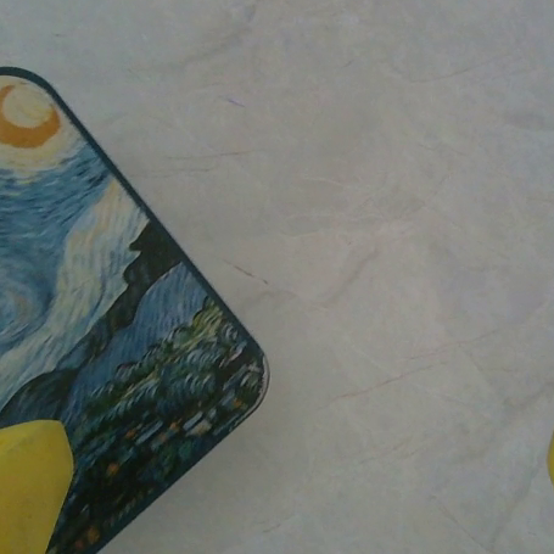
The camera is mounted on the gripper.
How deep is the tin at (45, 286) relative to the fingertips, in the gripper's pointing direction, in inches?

about 2.0 inches

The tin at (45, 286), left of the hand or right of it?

left

